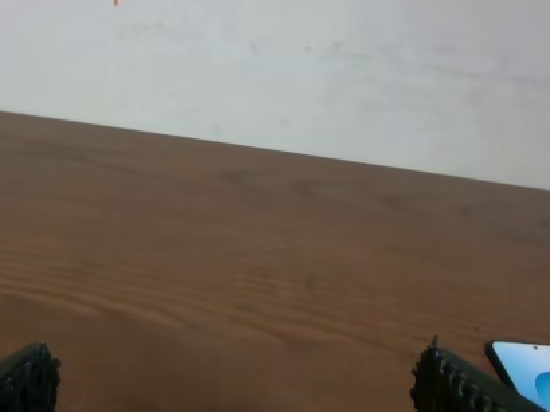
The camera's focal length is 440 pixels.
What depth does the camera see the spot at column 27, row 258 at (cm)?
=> 34.4 cm
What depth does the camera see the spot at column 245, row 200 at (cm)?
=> 48.4 cm
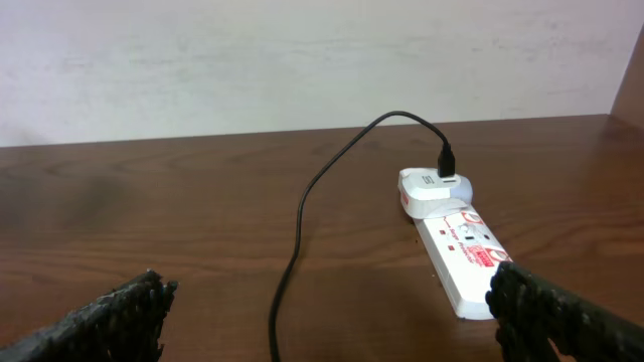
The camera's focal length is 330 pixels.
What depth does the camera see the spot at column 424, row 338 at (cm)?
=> 25.1 cm
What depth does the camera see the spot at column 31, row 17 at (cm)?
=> 50.6 cm
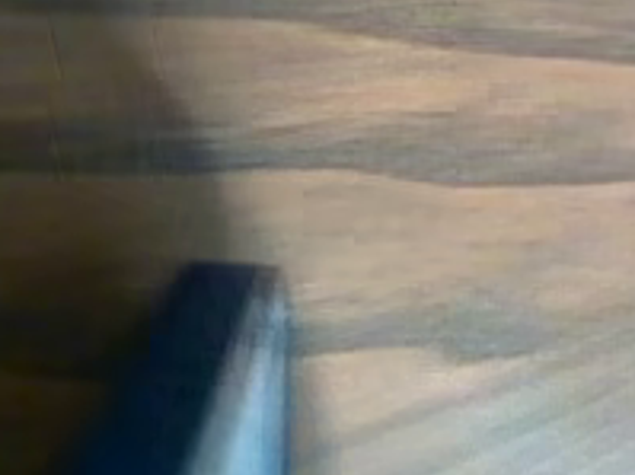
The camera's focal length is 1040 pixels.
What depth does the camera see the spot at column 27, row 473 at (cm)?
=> 8.0 cm
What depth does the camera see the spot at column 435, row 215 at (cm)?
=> 10.6 cm
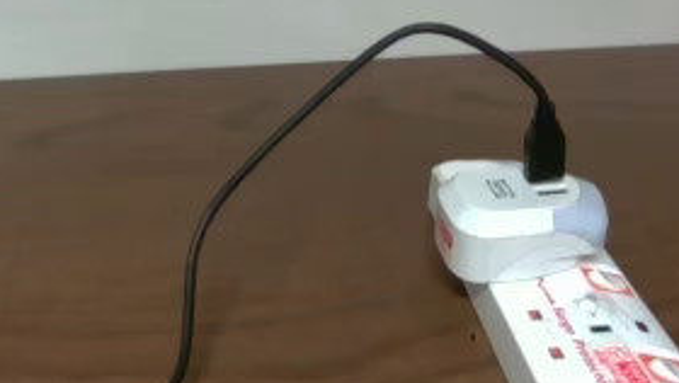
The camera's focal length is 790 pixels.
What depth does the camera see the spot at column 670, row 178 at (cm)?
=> 47.9 cm
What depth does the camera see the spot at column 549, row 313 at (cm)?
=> 33.1 cm
